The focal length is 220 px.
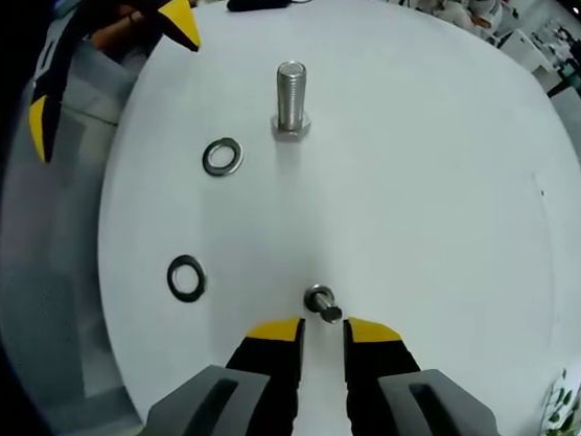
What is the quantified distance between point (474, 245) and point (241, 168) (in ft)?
0.723

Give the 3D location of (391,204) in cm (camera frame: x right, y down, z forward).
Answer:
(8.0, -1.1, 16.3)

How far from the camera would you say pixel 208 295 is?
0.485ft

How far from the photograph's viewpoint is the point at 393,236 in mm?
157

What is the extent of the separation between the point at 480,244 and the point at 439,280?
0.065m

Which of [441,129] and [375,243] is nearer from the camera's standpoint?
[375,243]

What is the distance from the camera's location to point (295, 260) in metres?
0.154

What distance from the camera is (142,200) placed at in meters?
0.166

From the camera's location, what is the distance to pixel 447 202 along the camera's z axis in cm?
16.4

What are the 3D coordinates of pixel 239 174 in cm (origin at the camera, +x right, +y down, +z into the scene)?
(-4.0, -3.4, 17.0)

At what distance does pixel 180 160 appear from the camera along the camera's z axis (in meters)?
0.174

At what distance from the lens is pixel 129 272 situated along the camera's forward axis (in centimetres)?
15.1

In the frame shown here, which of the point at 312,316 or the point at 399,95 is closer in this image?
the point at 312,316

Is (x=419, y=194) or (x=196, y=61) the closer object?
(x=419, y=194)

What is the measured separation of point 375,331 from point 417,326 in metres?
0.089

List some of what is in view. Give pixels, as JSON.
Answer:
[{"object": "small bolt", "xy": [323, 303]}]

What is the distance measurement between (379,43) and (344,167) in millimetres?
226

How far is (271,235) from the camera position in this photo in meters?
0.158
